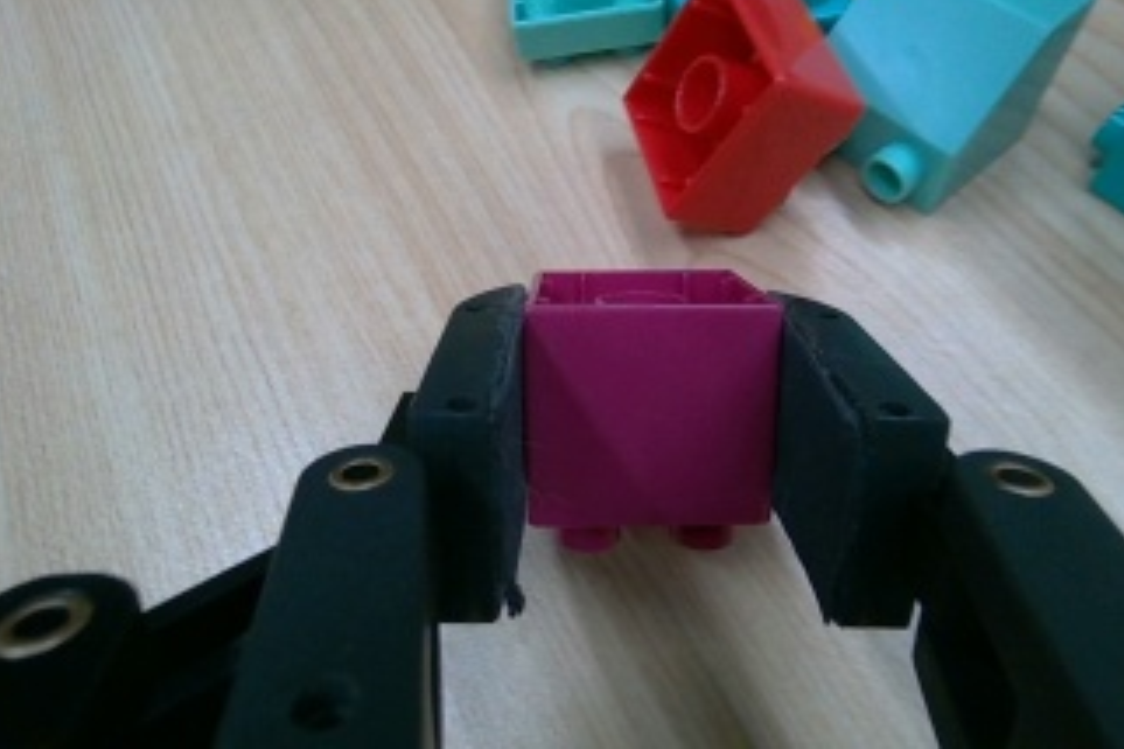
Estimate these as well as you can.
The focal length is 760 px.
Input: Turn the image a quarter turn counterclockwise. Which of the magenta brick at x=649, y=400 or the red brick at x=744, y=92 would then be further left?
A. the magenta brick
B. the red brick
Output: B
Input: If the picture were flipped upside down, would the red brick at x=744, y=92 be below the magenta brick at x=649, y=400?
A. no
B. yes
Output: B
